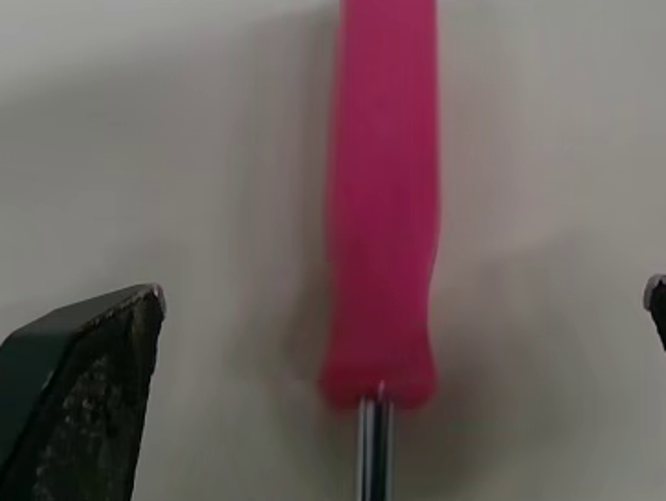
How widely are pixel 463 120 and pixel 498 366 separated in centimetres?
5.2

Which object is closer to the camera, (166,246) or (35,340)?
(35,340)

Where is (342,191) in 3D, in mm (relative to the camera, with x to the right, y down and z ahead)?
(2, -10, 123)

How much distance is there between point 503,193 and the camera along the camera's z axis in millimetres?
136

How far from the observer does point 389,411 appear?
0.356 feet

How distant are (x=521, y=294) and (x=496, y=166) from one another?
2.8 centimetres

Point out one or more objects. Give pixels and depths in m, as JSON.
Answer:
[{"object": "pink-handled metal screwdriver", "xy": [382, 178], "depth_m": 0.121}]

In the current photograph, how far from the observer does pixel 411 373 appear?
0.107 metres

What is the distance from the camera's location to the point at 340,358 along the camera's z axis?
10.9cm

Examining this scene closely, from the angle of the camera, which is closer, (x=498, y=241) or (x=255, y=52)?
(x=498, y=241)

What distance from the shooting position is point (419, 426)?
11.4 cm

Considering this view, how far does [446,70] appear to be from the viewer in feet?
0.494

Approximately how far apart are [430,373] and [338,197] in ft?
0.111

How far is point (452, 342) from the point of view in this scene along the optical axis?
120 mm

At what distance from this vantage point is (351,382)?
108 millimetres

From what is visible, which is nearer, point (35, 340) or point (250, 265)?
point (35, 340)

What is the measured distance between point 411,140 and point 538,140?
0.032m

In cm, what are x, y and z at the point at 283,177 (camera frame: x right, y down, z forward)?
(-0.9, -1.4, 13.6)
